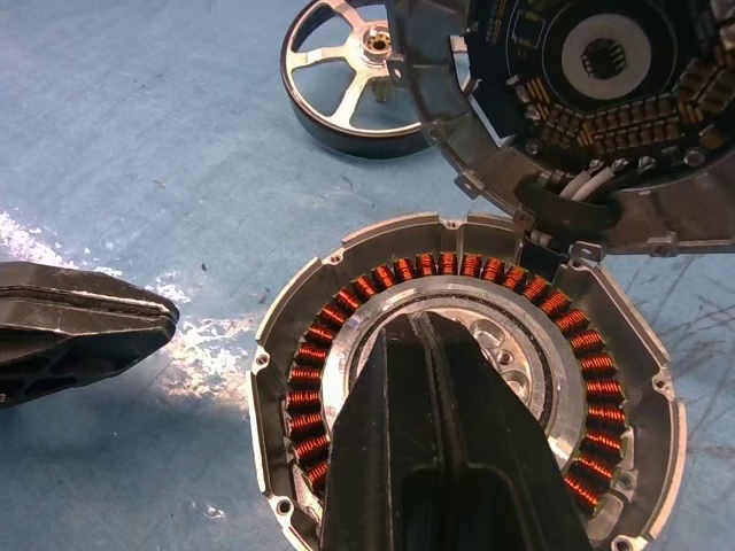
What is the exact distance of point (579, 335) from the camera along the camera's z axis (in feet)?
0.38

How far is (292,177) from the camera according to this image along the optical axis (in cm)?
20.4

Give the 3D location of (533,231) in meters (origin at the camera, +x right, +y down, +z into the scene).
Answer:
(0.047, -0.012, 0.123)

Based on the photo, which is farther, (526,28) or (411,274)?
(411,274)

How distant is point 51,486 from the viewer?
13.7cm

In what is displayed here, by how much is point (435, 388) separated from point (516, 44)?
74 millimetres

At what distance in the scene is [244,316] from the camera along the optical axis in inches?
6.51

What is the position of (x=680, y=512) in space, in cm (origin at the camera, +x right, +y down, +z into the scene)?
(8.1, 6.0, 11.3)

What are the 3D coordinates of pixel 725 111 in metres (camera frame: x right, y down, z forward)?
(0.065, -0.029, 0.080)

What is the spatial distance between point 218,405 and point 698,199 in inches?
5.47

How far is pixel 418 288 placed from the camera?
0.417ft

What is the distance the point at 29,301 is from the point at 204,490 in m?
0.07

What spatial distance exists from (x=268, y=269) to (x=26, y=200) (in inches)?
5.25

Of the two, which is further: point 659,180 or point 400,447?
point 659,180

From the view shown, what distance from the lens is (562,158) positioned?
108 millimetres

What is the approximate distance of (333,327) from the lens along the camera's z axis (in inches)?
5.02

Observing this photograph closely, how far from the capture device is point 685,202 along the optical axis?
92 mm

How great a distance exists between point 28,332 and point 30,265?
0.02 meters

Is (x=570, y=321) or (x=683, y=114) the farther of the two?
(x=570, y=321)

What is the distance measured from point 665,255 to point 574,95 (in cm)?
4.2

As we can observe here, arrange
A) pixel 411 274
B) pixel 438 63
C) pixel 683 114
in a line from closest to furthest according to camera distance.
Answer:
pixel 683 114
pixel 438 63
pixel 411 274

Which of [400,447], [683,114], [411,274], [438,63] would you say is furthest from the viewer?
[411,274]

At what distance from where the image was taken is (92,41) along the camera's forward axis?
11.66 inches
